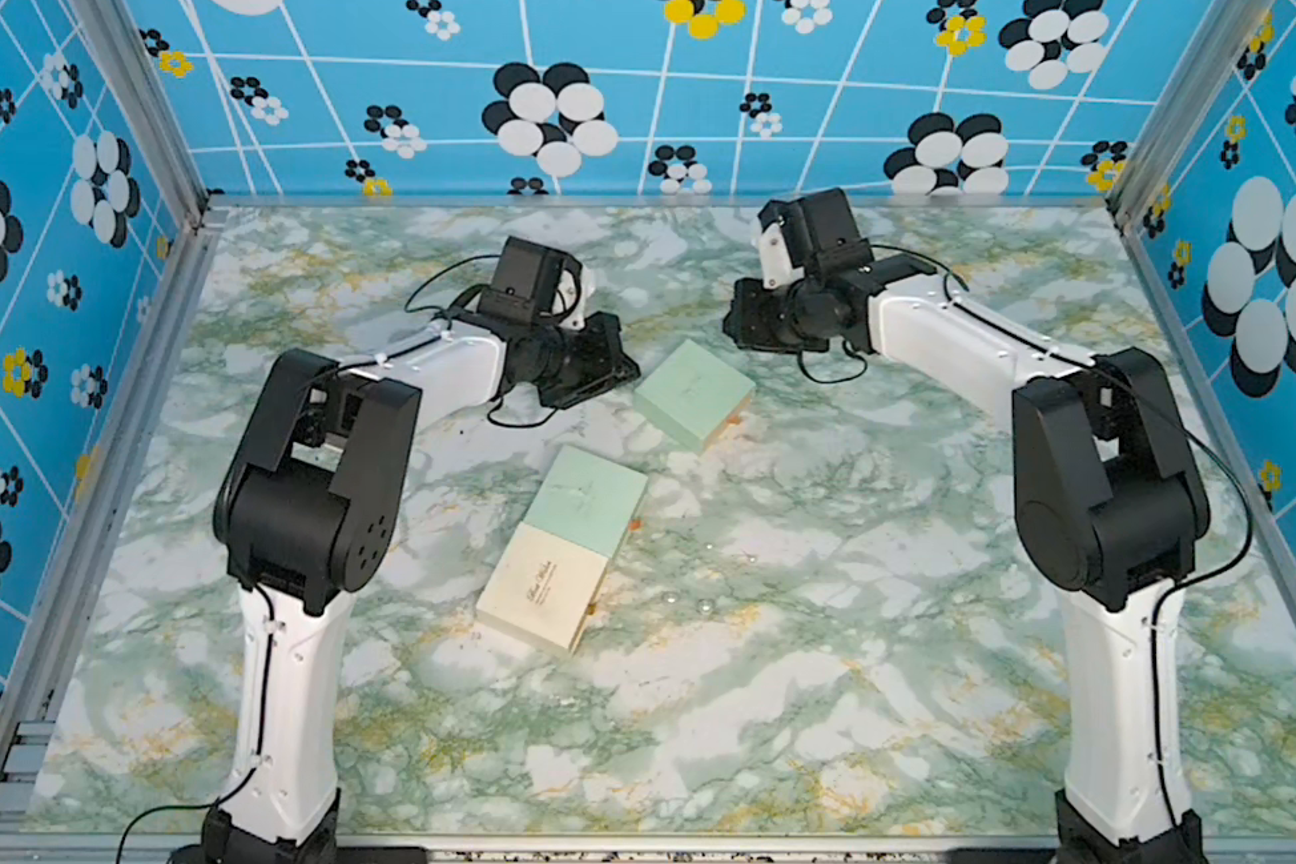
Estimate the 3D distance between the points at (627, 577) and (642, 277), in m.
0.371
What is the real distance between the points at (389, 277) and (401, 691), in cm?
47.8
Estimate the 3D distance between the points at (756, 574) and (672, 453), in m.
0.149
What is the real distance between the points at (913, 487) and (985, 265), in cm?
33.1
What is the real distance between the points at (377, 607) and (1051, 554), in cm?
59.0
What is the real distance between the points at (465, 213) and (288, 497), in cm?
68.6
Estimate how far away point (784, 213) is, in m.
0.856
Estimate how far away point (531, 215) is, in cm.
122.2
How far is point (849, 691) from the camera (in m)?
0.856
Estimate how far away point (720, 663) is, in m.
0.875
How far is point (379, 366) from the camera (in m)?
0.628
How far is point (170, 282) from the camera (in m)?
1.212
